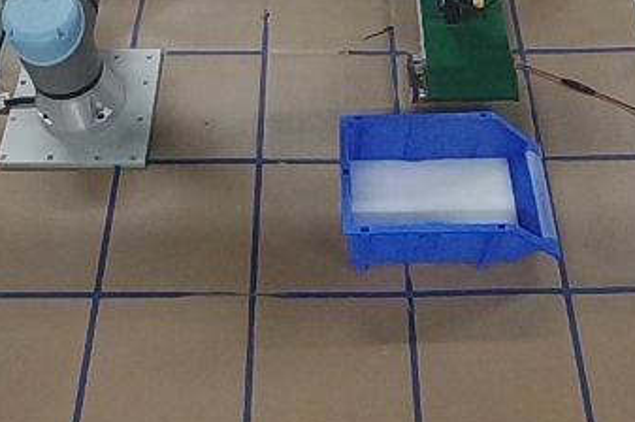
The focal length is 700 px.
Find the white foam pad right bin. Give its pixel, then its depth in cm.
(396, 191), 111.6 cm
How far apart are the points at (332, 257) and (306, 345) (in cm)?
14.7
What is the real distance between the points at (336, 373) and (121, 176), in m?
0.490
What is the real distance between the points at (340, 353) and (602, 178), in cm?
52.8
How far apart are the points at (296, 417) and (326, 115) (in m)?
0.515
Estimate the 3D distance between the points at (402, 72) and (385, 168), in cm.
21.2
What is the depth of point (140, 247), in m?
1.103
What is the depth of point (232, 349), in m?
1.019
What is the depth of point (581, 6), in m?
1.345
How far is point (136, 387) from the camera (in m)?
0.995
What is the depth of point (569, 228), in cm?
110.9
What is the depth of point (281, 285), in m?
1.067
